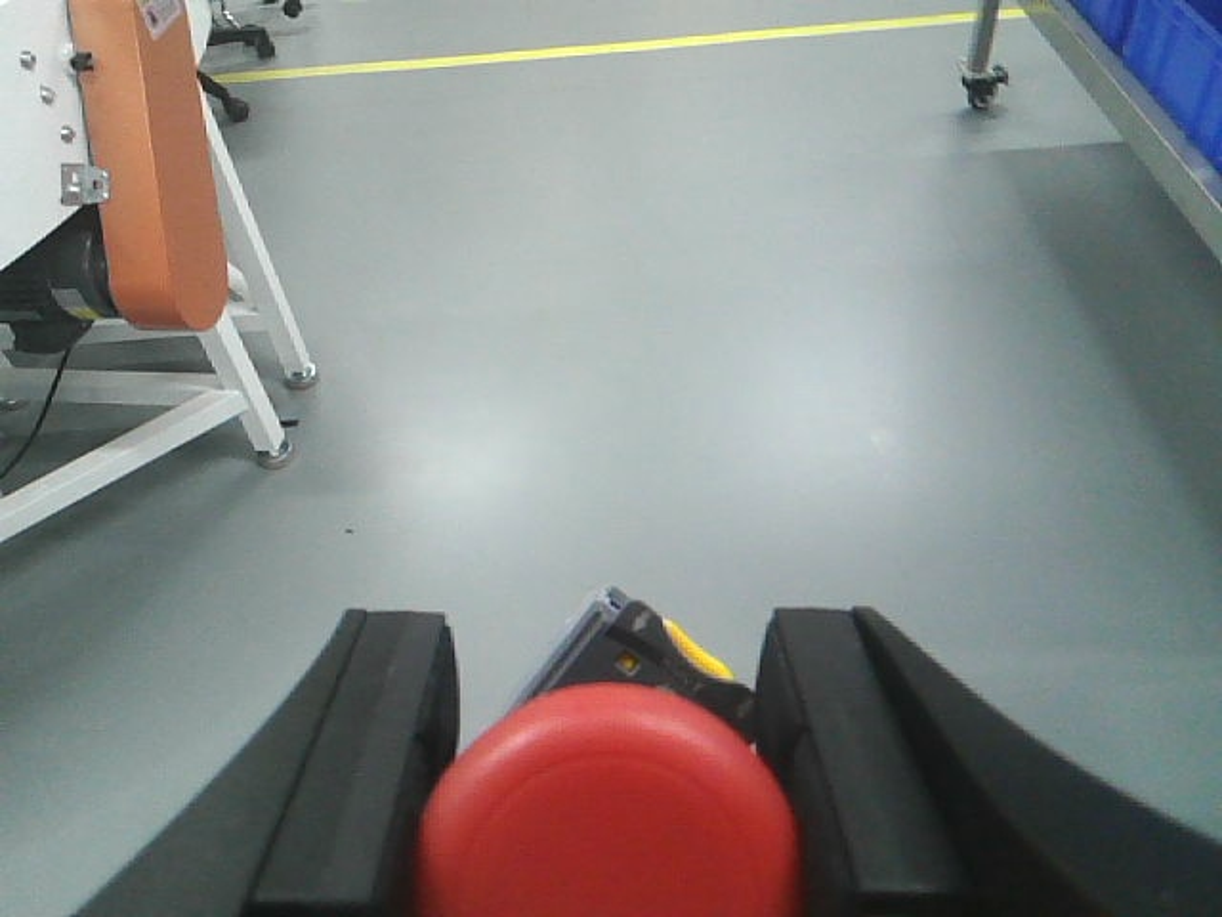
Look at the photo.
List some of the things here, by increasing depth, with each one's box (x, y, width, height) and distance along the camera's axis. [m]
black tool with yellow handle: [516, 586, 238, 155]; 0.247 m
white and orange conveyor machine: [0, 0, 317, 541]; 1.142 m
metal cart: [960, 0, 262, 260]; 1.366 m
blue plastic crate: [1123, 0, 99, 168]; 1.465 m

